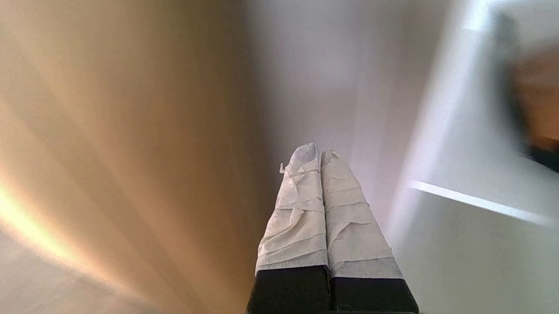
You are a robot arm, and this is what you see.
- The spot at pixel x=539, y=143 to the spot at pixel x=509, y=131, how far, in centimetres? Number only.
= 6.8
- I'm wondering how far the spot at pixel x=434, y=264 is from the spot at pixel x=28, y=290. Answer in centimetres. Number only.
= 120.0
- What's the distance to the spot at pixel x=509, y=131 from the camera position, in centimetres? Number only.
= 52.2
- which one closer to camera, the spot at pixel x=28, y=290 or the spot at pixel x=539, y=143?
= spot at pixel x=539, y=143
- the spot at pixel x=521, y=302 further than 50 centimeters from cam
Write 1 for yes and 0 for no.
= 1
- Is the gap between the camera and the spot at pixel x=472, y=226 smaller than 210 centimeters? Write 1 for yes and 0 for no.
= 1
